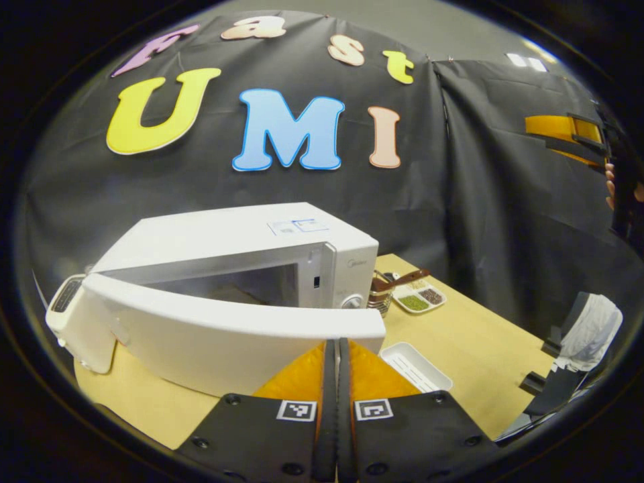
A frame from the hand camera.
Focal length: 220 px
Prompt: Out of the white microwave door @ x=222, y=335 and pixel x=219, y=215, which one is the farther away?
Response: Pixel x=219, y=215 sits farther back.

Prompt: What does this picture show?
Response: A fisheye view shows a gripper in front of a white microwave on a table, with a black backdrop behind it decorated with colourful letters.

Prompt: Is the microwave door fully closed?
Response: No, the microwave door is partly open.

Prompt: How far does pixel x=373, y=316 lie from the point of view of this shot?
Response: Roughly 15.2 centimeters.

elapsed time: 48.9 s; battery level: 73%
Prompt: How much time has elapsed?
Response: The elapsed time is 48.9 s.

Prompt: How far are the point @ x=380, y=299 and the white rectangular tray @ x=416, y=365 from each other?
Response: My estimate is 20.0 centimeters.

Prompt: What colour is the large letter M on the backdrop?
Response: Light blue

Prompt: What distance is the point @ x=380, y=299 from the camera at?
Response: Estimated at 47.7 centimeters.

